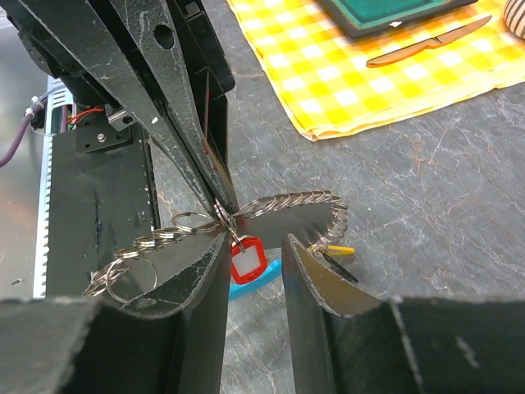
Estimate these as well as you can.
Sighting down the gripper, is the red tag at pixel 248,264 within 5 cm of that line? Return a boolean.
Answer:
true
How much distance separates the camera from the red tag at pixel 248,264?
Answer:
roughly 17.2 cm
